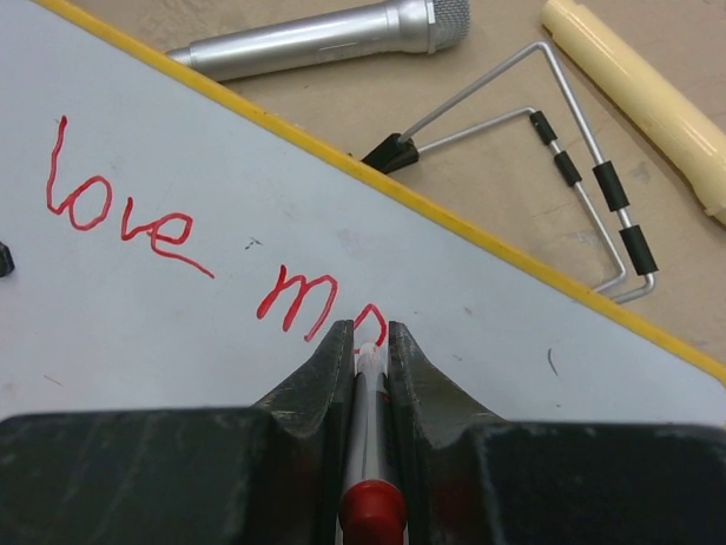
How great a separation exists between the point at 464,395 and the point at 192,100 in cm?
15.5

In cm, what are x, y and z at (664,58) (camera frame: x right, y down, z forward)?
(24.7, -17.5, 36.9)

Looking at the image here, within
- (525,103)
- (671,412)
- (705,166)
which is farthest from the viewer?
(525,103)

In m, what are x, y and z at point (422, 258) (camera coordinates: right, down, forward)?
(0.024, -0.005, 0.187)

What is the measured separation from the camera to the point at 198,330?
210 mm

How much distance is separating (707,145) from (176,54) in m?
0.394

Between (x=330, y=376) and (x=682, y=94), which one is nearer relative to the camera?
(x=330, y=376)

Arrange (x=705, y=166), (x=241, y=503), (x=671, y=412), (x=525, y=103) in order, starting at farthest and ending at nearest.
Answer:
(x=525, y=103)
(x=705, y=166)
(x=671, y=412)
(x=241, y=503)

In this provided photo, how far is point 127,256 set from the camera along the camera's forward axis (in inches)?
8.05

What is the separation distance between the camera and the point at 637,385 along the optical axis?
0.616ft

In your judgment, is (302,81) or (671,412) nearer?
(671,412)

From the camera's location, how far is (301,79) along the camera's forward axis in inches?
14.79

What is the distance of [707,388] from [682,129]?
221mm

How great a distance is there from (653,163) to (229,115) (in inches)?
12.74

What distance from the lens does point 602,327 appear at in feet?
0.606

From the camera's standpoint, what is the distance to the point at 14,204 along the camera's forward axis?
0.671 ft

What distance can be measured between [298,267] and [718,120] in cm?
36.8

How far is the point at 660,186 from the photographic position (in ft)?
1.130

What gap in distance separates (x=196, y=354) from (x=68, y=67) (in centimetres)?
12.7

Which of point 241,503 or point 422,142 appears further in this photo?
point 422,142

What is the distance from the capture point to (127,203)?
19.7cm

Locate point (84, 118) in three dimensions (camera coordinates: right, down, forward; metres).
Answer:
(-0.112, -0.062, 0.188)

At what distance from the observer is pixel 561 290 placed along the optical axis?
0.601ft
